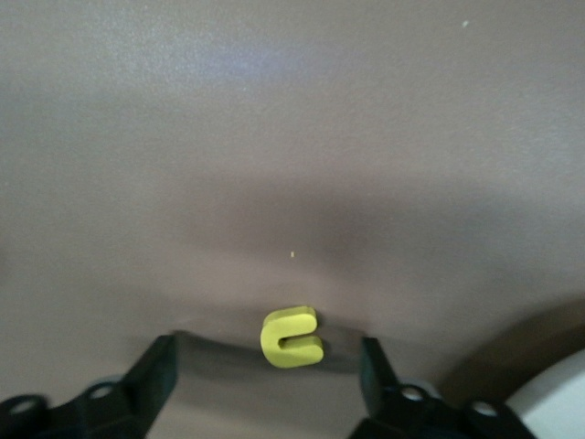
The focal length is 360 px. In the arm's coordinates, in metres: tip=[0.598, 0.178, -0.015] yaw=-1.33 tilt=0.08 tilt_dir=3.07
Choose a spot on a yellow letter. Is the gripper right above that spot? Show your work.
Yellow letter: pixel (291, 322)
Where the gripper would land: (271, 349)
Gap right in the picture ≈ 0.010 m
Gap up in the picture ≈ 0.023 m
Picture right, in the arm's axes = (cos(yaw), sin(yaw)) = (cos(-1.33), sin(-1.33)) = (0.238, -0.971)
Picture up, in the arm's axes = (-sin(yaw), cos(yaw)) = (0.971, 0.238)
Move = gap right × picture right + gap up × picture up = 0.010 × (0.238, -0.971) + 0.023 × (0.971, 0.238) = (0.025, -0.004) m
Goal = tip + move = (0.598, 0.178) + (0.025, -0.004) = (0.623, 0.174) m
Distance to move = √(0.025² + (-0.004)²) = 0.025 m
Lined up (within 0.02 m)? 0.025 ≥ 0.02, so no
